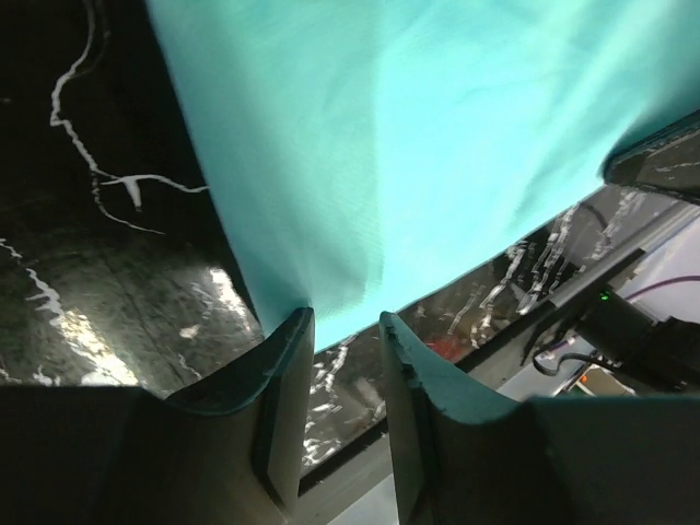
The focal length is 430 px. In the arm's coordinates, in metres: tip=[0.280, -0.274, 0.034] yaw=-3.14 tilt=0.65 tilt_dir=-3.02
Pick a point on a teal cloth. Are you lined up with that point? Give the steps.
Teal cloth: pixel (383, 141)
Going straight down, the gripper lands at: (315, 288)
Error right in the image ≈ 0.025 m
Error up in the image ≈ 0.054 m
Image right, in the arm's axes = (cos(yaw), sin(yaw)) = (cos(-3.14), sin(-3.14)) = (-1.000, -0.002)
Image up, in the arm's axes = (-sin(yaw), cos(yaw)) = (0.002, -1.000)
Move = error right * image right + error up * image up = 0.025 * (-1.000, -0.002) + 0.054 * (0.002, -1.000) = (-0.025, -0.054) m
Target = tip + move = (0.280, -0.274) + (-0.025, -0.054) = (0.255, -0.328) m
Length of the move = sqrt((-0.025)^2 + (-0.054)^2) = 0.060 m
Lined up (within 0.02 m)? 0.060 >= 0.02, so no
